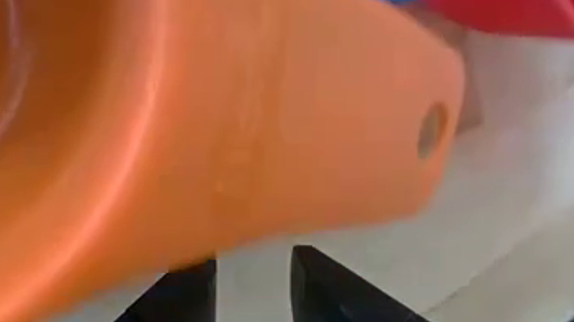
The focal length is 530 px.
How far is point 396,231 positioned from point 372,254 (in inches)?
0.41

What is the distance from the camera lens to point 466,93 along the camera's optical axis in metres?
0.164

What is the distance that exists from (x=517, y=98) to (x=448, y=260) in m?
0.055

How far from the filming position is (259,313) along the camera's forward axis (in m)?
0.144

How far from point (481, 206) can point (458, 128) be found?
30 mm

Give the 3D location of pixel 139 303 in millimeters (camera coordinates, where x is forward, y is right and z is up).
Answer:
(75, -22, -21)

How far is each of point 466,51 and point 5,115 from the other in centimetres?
12.4

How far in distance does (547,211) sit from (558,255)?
0.072 feet

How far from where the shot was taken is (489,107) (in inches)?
6.67

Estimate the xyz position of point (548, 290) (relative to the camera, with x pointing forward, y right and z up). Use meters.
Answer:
(0.211, 0.096, -0.049)

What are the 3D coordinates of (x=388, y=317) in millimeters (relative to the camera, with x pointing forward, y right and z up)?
(76, 14, -22)

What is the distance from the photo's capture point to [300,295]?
3.76 inches

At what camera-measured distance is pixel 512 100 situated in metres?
0.174

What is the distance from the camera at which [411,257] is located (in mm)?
169

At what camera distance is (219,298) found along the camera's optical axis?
137 millimetres

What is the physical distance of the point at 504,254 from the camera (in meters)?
0.192

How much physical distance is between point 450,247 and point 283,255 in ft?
0.204

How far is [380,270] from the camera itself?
0.163 meters
